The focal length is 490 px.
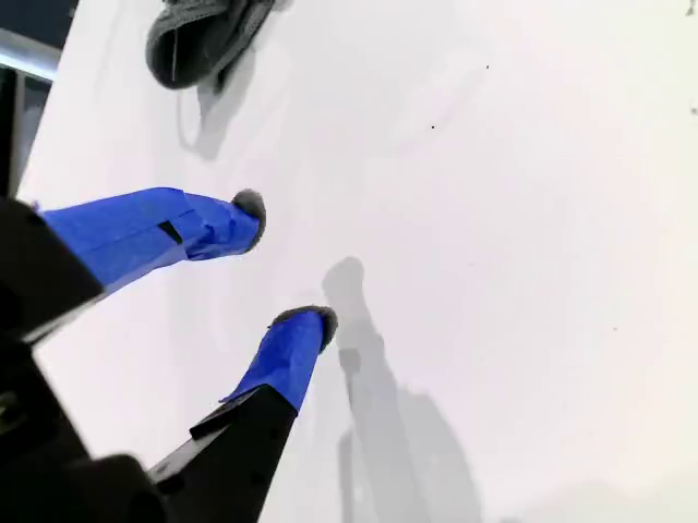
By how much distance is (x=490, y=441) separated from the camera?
0.124 metres

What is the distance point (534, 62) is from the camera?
0.414 feet

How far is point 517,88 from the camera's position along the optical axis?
128mm

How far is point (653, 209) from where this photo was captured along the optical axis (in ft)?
0.341

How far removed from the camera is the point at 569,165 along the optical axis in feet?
0.384

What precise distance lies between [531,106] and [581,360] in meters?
0.063

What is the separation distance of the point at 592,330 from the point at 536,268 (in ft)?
0.062

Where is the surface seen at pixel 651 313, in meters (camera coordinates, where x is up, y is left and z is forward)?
(-0.011, -0.062, 0.102)

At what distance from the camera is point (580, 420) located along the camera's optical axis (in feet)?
0.360

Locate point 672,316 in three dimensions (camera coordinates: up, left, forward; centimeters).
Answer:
(-1.1, -6.4, 10.0)

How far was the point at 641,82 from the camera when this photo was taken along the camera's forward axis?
10.8 centimetres

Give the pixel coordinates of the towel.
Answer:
(202, 38)

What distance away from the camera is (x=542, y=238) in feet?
0.392
